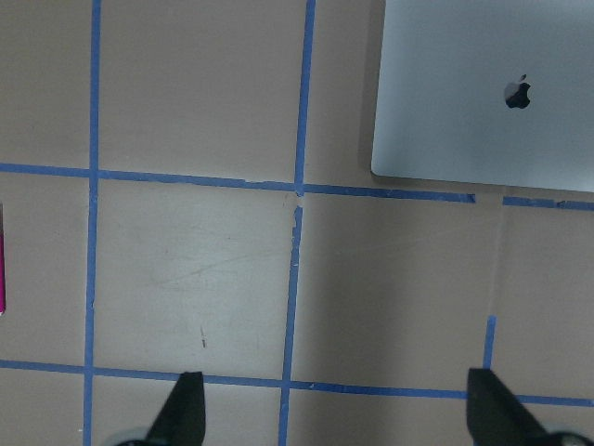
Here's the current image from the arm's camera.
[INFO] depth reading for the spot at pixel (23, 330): 51.9 centimeters
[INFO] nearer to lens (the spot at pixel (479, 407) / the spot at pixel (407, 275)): the spot at pixel (479, 407)
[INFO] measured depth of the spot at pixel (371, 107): 48.9 centimeters
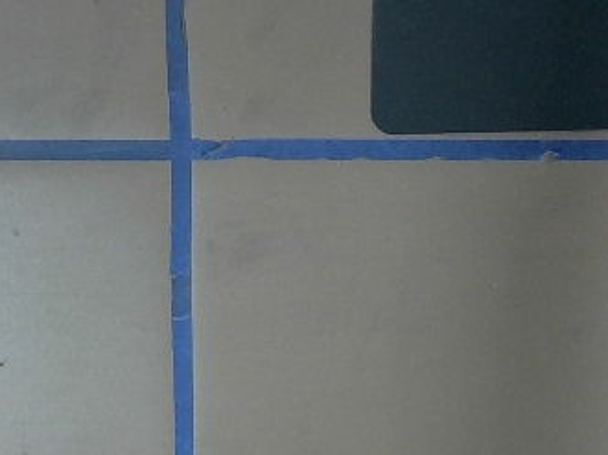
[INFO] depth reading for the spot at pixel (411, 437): 44.7 centimeters
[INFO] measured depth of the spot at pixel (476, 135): 41.7 centimeters
